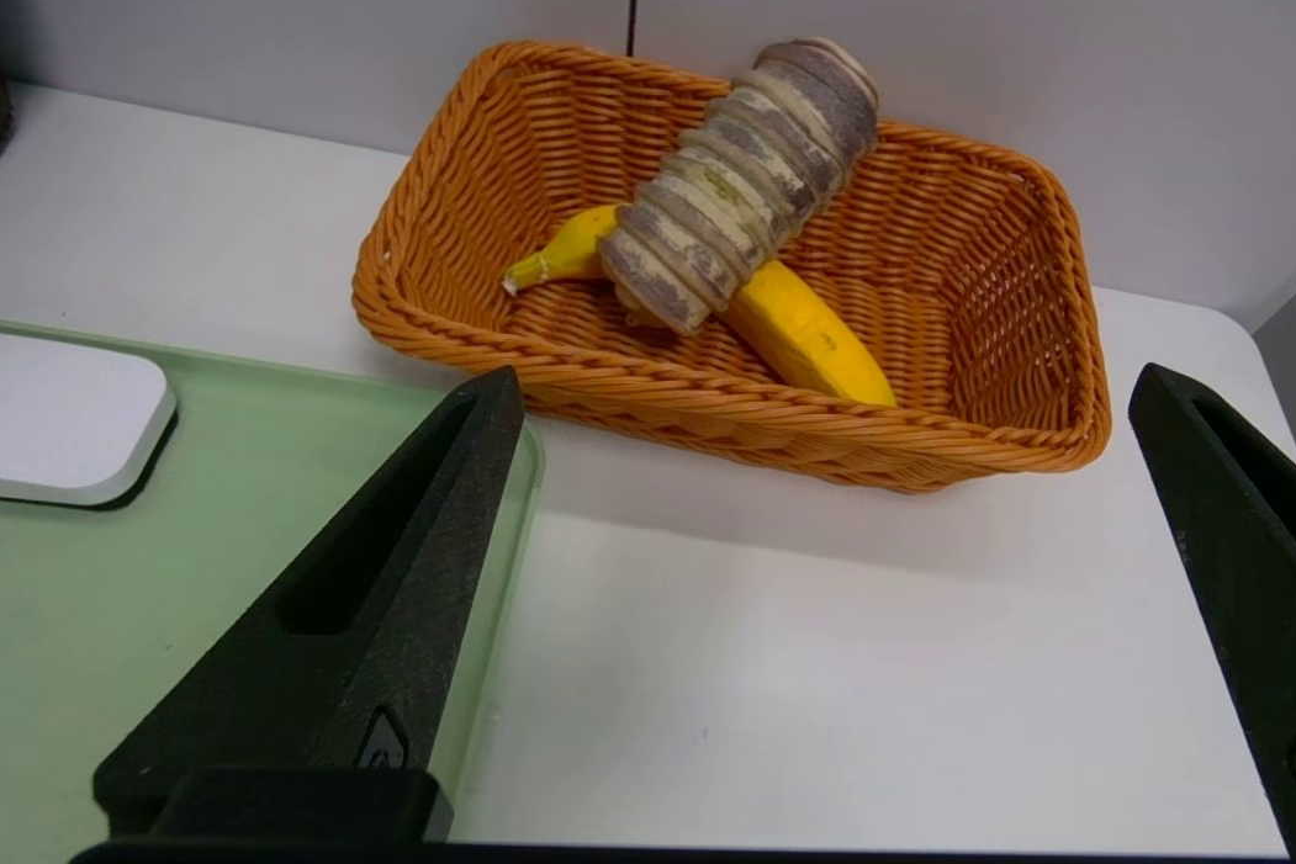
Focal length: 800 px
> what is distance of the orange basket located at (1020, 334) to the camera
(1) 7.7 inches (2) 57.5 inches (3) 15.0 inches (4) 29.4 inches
3
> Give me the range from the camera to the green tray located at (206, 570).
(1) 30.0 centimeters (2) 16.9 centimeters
1
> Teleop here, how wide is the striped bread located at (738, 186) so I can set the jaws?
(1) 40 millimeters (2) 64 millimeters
2
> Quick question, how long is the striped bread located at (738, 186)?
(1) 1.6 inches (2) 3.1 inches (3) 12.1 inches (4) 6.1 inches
4
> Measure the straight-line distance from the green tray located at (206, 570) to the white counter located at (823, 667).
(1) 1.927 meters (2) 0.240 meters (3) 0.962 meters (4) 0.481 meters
2
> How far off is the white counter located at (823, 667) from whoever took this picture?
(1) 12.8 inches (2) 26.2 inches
1
